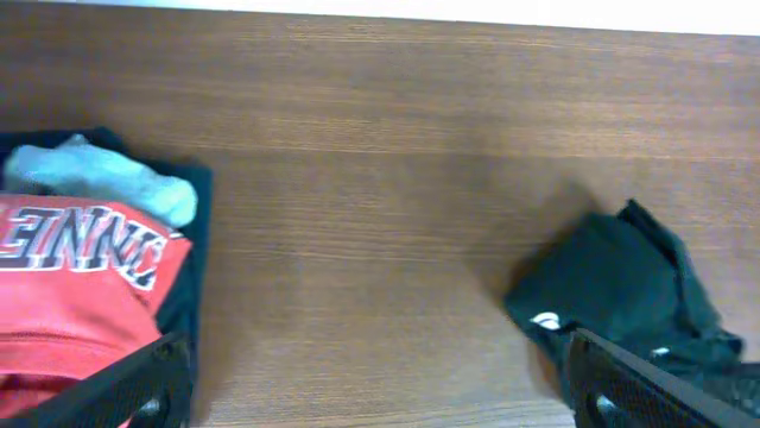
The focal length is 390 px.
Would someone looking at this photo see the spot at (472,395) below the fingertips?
yes
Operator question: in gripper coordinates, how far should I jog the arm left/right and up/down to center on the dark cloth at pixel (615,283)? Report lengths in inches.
right by 7.7; down by 4.7
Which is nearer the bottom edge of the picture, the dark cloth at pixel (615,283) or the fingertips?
the fingertips
